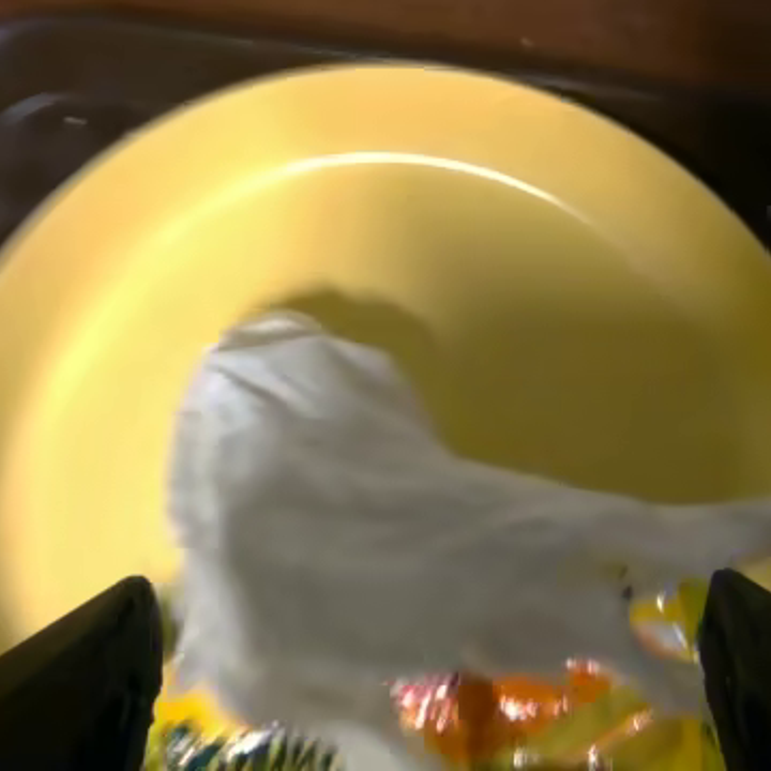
Operator question: is the yellow-green wrapper seen at 487,718 on the right of the gripper?
yes

how far left-right is the plate seen at 61,386 relative to the hand
Give it in centimeters.
8 left

on the wrist cam picture how far up or down is the yellow-green wrapper seen at 487,718 from where the fingers aim
Give it in centimeters.
3 down

Work out how far the plate seen at 61,386 is from the camera's viewpoint. Give it in centimeters.
15

